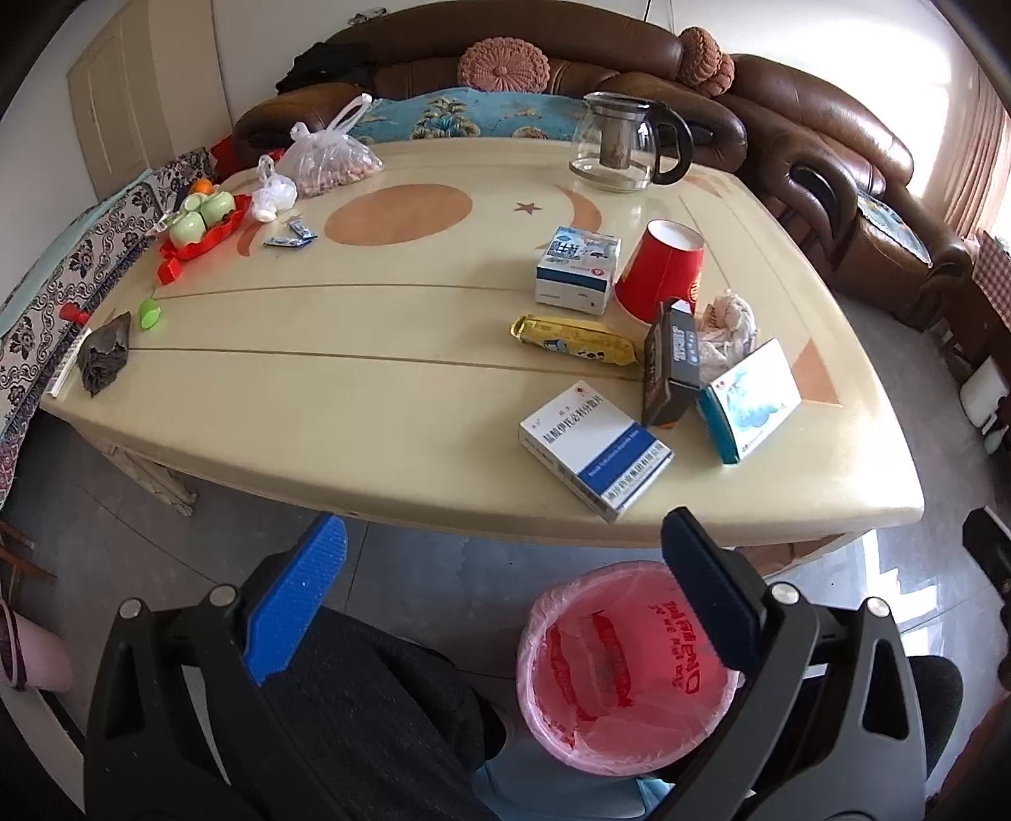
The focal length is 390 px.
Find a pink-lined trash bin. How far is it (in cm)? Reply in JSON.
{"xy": [623, 685], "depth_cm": 49.5}
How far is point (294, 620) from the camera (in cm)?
7.4
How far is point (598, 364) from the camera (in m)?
0.306
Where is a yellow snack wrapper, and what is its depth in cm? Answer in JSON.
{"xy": [577, 337], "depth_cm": 29.1}
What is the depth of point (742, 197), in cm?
57.2
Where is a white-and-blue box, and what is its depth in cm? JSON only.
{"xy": [587, 443], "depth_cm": 23.7}
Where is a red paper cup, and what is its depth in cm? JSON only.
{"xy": [665, 269], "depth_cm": 28.5}
